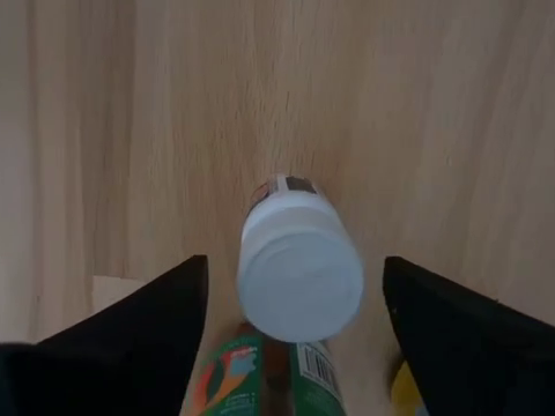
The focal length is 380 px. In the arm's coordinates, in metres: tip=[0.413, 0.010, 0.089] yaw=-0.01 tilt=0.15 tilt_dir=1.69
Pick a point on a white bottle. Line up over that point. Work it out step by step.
White bottle: at (298, 281)
Going straight down, the gripper lands at: (304, 277)
Error right in the picture ≈ -0.003 m
Error up in the picture ≈ 0.005 m
Picture right, in the arm's axes = (cos(yaw), sin(yaw)) = (cos(-0.01), sin(-0.01)) = (1.000, -0.010)
Picture up, in the arm's axes = (-sin(yaw), cos(yaw)) = (0.010, 1.000)
Move = error right × picture right + error up × picture up = -0.003 × (1.000, -0.010) + 0.005 × (0.010, 1.000) = (-0.003, 0.005) m
New position = tip + move = (0.413, 0.010) + (-0.003, 0.005) = (0.410, 0.015) m
Distance to move = √((-0.003)² + 0.005²) = 0.006 m
Already lined up (within 0.02 m)? 0.006 < 0.02, so yes
